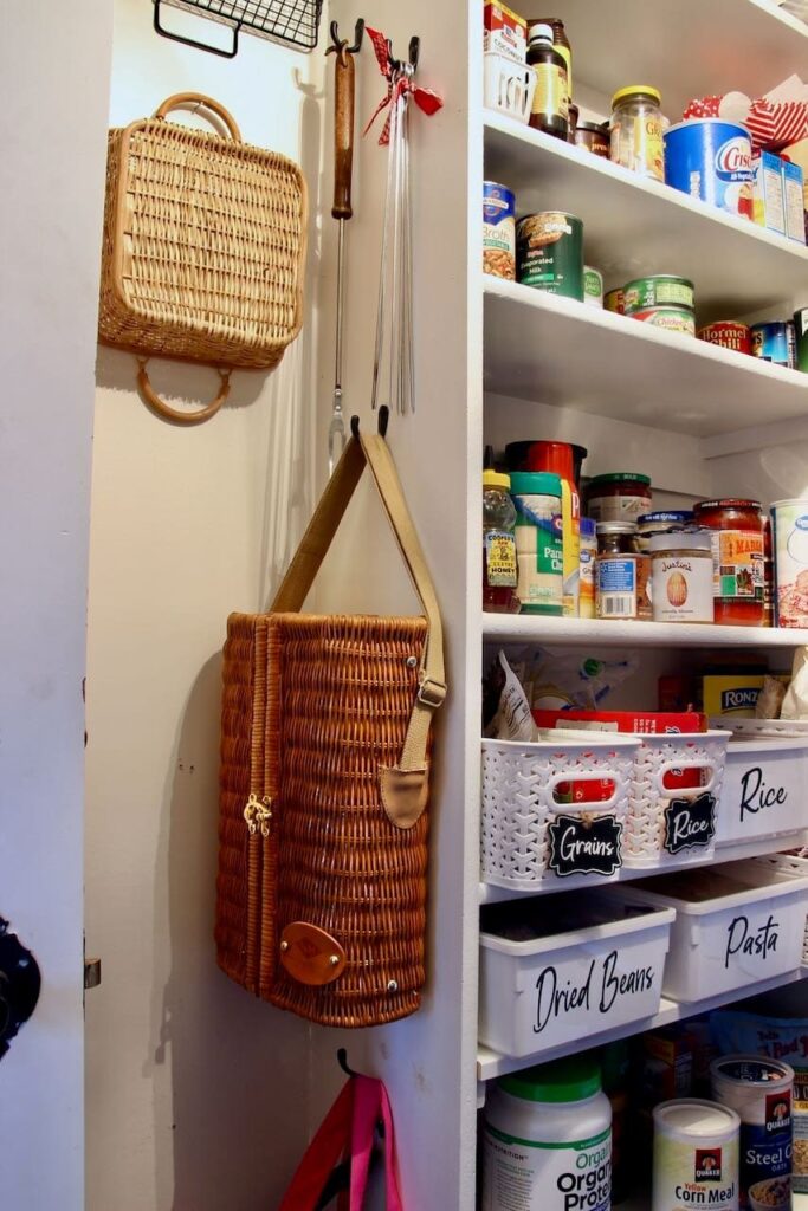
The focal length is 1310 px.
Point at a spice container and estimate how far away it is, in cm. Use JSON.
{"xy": [538, 542], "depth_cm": 148.2}
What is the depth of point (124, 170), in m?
1.431
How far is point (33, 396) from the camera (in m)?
1.121
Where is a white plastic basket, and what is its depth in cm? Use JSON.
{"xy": [543, 801], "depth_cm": 134.6}
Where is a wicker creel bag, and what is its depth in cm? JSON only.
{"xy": [333, 784], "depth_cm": 133.7}
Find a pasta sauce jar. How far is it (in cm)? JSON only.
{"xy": [736, 559], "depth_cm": 167.1}
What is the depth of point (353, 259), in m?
1.611
